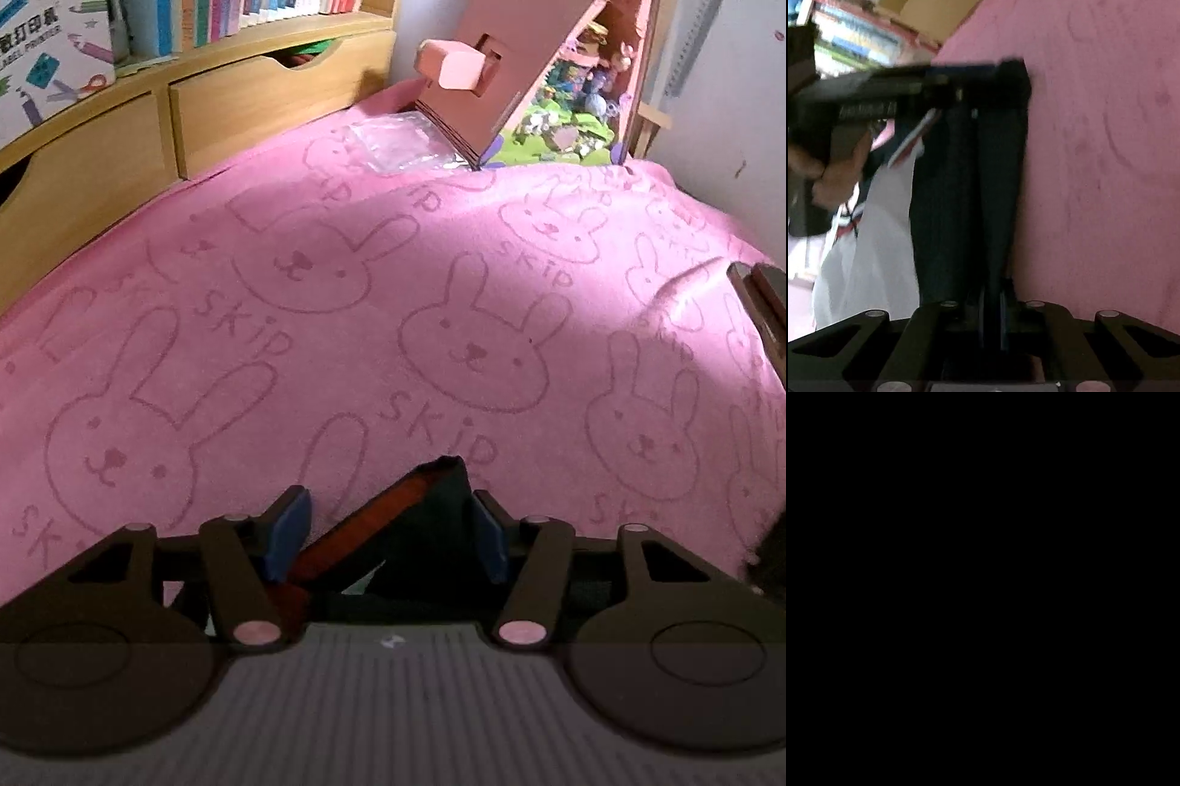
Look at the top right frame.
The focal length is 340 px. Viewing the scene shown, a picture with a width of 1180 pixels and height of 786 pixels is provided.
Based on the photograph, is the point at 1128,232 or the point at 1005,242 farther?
the point at 1005,242

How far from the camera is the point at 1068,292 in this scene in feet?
0.447

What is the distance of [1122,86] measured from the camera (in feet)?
0.483

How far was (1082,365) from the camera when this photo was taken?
0.061m

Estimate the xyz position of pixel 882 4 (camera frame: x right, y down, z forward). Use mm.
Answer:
(-149, -280, 426)

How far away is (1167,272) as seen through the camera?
0.335ft

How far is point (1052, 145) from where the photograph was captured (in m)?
0.178

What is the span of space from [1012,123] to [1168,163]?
0.110 m

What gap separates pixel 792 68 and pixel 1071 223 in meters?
0.202

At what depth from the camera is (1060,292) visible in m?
0.141

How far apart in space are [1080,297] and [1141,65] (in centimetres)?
10.9

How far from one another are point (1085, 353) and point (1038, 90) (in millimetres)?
175

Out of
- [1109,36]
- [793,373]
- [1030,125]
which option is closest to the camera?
[793,373]

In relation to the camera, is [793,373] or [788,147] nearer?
[793,373]

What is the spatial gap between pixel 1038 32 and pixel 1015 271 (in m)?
0.176

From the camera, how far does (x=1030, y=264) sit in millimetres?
163

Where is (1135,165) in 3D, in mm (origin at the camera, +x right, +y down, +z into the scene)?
(61, -13, 129)

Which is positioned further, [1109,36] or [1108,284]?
[1109,36]

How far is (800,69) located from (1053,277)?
0.210 metres

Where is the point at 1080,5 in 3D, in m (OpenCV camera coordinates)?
(0.064, -0.130, 0.199)

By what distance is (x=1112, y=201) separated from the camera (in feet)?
0.437

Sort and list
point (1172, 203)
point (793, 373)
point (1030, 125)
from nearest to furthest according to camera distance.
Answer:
point (793, 373), point (1172, 203), point (1030, 125)

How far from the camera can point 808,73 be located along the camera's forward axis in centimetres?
21.1
